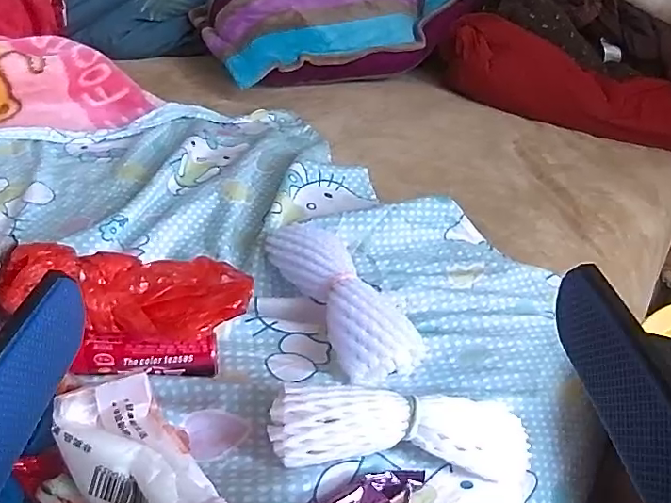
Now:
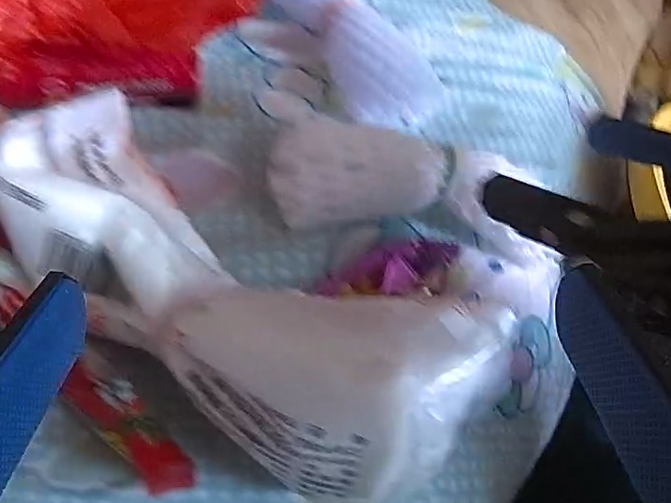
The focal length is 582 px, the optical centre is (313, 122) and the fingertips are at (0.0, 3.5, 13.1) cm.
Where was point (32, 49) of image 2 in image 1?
[85, 333]
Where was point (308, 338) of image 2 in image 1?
out of view
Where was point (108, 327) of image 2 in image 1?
out of view
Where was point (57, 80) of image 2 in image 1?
[107, 355]
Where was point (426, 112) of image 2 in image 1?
[413, 363]
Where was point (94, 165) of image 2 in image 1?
[127, 424]
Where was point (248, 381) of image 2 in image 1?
out of view
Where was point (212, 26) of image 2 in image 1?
[222, 315]
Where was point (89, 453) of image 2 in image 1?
out of view
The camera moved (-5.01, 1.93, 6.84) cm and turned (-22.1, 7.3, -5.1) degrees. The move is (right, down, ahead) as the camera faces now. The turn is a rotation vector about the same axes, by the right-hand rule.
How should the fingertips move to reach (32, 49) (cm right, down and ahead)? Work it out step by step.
Same point in image 1: (85, 333)
Lens distortion: too large to triangulate
Estimated depth ≈ 21.0 cm
Right of the camera ≈ -11.1 cm
Down from the camera ≈ -2.9 cm
Offset = (right, down, depth) - fingertips = (-11.1, -2.9, 21.0) - (0.0, 3.5, 13.1) = (-11.1, -6.4, 7.9) cm
Between the fingers? no
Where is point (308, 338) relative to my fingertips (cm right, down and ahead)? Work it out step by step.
Same point in image 1: out of view, so can't triangulate
Estimated depth ≈ 13.0 cm
Right of the camera ≈ -0.1 cm
Down from the camera ≈ 5.1 cm
Offset = (right, down, depth) - fingertips = (-0.1, 5.1, 13.0) - (0.0, 3.5, 13.1) = (-0.1, 1.6, -0.1) cm
Between the fingers? maybe
